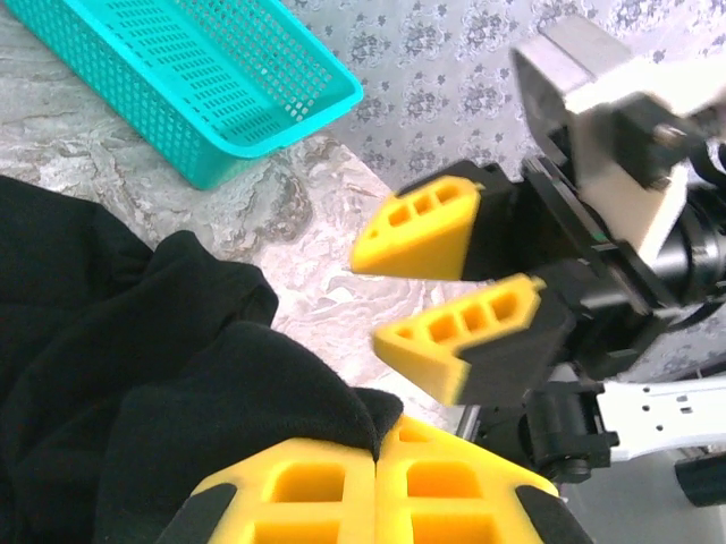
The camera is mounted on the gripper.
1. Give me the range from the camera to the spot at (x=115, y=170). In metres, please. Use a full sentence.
Seen from the camera, the spot at (x=115, y=170) lies at a depth of 0.429 m.
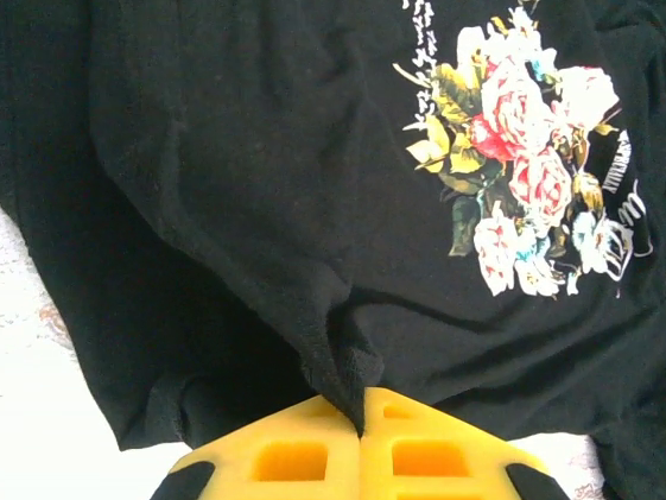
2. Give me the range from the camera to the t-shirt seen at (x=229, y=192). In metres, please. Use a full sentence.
Seen from the camera, the t-shirt seen at (x=229, y=192) lies at a depth of 0.200 m.
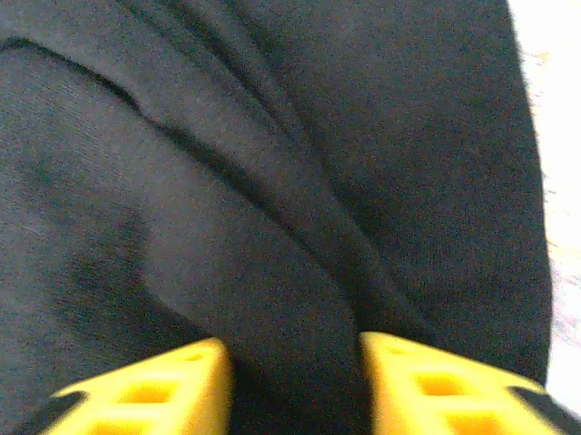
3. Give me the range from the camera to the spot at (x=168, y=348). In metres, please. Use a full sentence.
Seen from the camera, the spot at (x=168, y=348) lies at a depth of 0.089 m.
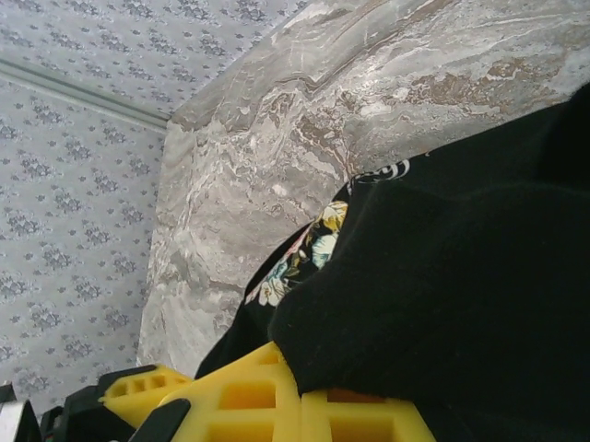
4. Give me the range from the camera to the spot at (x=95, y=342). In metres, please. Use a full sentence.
Seen from the camera, the spot at (x=95, y=342) lies at a depth of 0.734 m.
